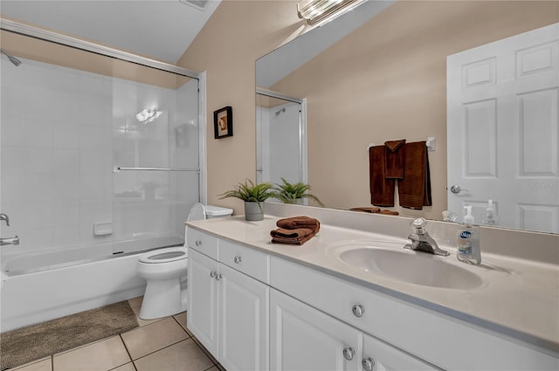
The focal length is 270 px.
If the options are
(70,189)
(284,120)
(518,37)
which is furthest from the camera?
(70,189)

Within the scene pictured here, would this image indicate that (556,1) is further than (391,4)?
No

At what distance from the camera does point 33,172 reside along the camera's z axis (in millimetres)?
2584

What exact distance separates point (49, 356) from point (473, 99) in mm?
2582

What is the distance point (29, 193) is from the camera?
257cm

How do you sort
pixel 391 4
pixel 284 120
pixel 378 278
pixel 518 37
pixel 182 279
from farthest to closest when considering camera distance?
1. pixel 182 279
2. pixel 284 120
3. pixel 391 4
4. pixel 518 37
5. pixel 378 278

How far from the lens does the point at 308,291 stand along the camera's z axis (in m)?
0.92

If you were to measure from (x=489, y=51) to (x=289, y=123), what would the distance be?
1062 millimetres

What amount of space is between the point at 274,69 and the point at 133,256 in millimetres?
1959

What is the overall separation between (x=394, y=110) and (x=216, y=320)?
136 cm

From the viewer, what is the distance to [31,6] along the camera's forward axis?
2436 mm

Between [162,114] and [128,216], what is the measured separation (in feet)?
3.85

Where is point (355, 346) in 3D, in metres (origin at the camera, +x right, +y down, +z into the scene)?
(0.22, 0.46, 0.77)

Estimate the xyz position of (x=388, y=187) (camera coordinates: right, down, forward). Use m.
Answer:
(0.52, 0.01, 1.29)

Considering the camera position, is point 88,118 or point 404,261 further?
point 88,118

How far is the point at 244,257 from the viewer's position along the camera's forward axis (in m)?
1.22

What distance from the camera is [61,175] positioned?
2.71m

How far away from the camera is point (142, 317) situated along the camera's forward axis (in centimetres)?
207

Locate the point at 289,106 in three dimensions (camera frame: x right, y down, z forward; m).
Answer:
(0.07, -0.51, 1.78)

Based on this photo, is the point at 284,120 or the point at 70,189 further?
the point at 70,189

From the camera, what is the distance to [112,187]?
2.83 metres

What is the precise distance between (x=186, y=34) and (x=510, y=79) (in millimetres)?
3030

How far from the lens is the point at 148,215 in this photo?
2.97 meters
